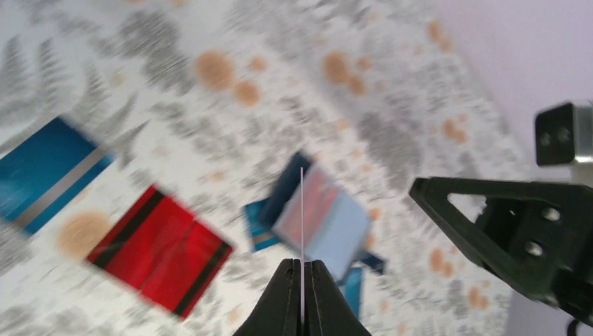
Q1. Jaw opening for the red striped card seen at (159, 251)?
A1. 10.5 centimeters

